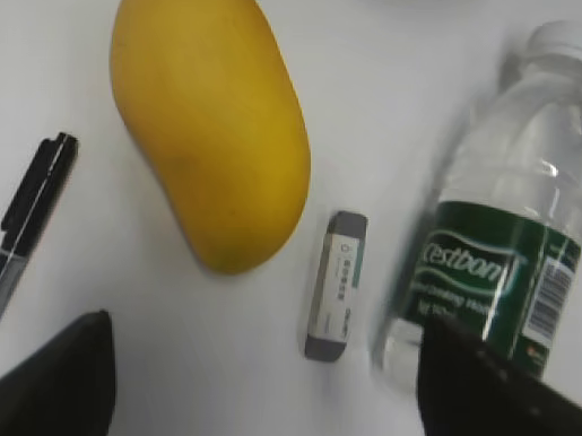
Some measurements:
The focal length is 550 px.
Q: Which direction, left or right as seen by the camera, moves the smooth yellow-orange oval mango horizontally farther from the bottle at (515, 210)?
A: left
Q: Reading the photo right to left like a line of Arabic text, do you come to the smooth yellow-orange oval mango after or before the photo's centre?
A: after
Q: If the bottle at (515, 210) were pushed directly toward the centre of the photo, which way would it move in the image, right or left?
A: left
